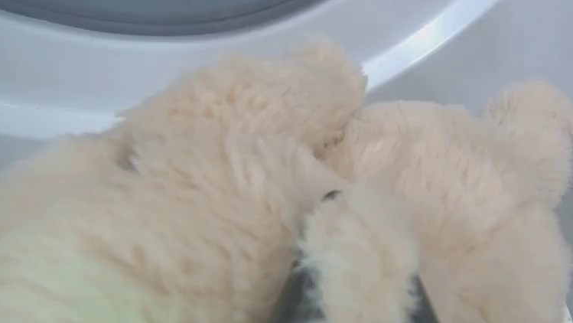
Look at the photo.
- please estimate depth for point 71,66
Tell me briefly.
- It's about 27.5 cm away.
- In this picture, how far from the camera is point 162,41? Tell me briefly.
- About 27.0 cm.
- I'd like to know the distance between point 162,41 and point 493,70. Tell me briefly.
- Around 25.3 cm.
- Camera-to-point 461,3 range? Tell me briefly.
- Point 461,3 sits about 25.5 cm away.
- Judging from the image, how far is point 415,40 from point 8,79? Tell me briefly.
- I'd say 27.3 cm.
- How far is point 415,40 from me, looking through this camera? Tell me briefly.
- The camera is 27.7 cm from point 415,40.
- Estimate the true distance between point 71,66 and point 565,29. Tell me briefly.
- Best guess: 36.2 cm.
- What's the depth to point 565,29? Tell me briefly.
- Estimated at 26.4 cm.
